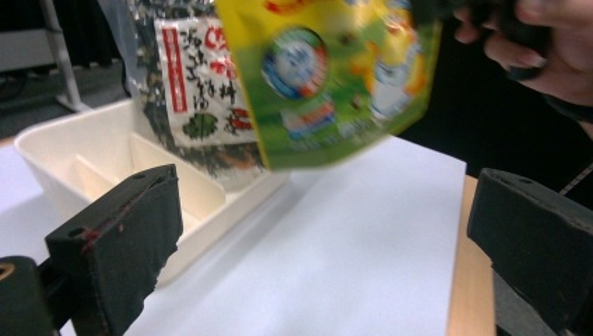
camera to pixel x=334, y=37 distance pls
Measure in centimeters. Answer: 18.4 cm
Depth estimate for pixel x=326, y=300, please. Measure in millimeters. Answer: 257 mm
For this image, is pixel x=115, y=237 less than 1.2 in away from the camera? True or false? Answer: false
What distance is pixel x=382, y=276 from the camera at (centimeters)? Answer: 28.7 cm
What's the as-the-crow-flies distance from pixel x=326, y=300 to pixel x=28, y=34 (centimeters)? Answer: 178.2 cm
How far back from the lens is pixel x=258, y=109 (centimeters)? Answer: 19.6 cm
